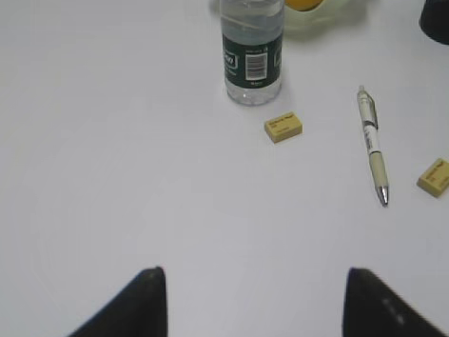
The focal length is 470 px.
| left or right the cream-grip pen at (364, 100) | right |
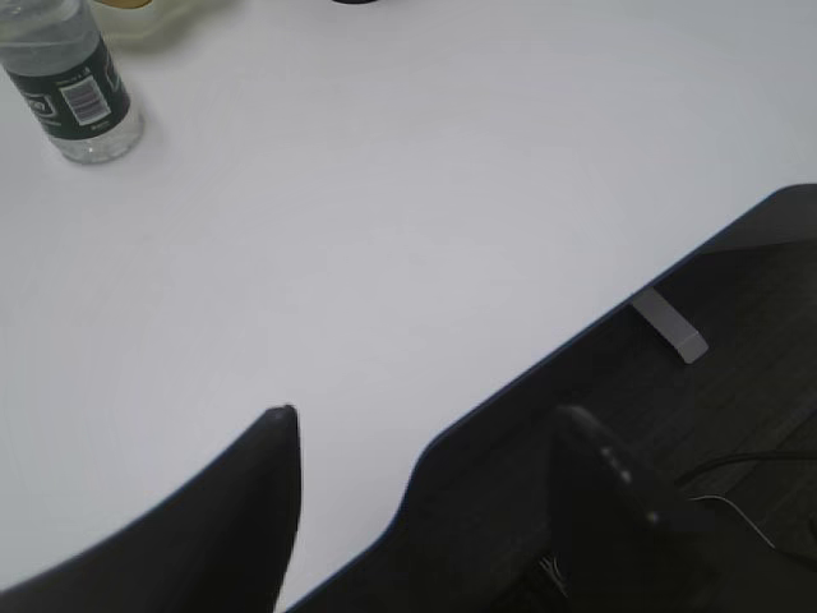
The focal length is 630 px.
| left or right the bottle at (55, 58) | left |
